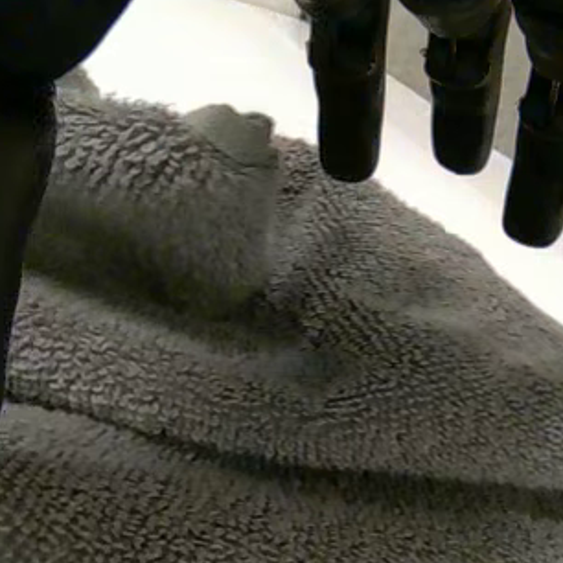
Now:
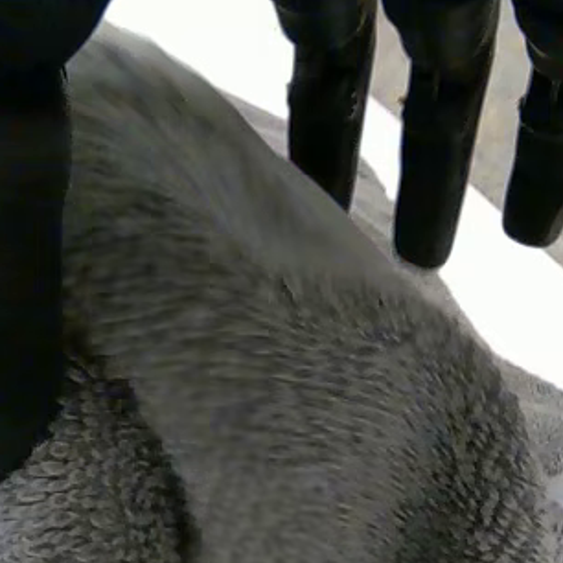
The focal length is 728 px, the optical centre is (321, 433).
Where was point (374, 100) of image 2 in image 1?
hidden
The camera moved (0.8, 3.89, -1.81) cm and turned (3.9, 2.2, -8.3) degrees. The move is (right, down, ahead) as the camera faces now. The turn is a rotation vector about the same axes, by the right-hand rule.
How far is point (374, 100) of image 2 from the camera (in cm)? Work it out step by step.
In image 1: hidden, so can't triangulate
Depth ≈ 88.6 cm
